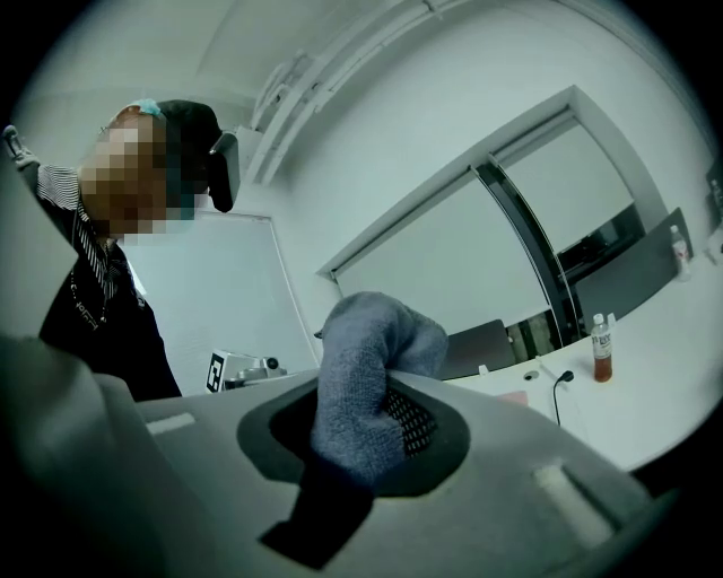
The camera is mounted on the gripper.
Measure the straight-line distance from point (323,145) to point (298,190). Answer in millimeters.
Around 507 millimeters

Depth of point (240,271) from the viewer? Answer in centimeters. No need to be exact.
Around 104 centimeters

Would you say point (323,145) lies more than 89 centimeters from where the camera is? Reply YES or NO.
YES

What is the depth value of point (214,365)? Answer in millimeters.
Around 181 millimeters

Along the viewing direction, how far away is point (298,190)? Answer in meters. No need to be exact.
Around 1.55 meters

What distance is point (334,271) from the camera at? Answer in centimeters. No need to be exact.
Around 154 centimeters

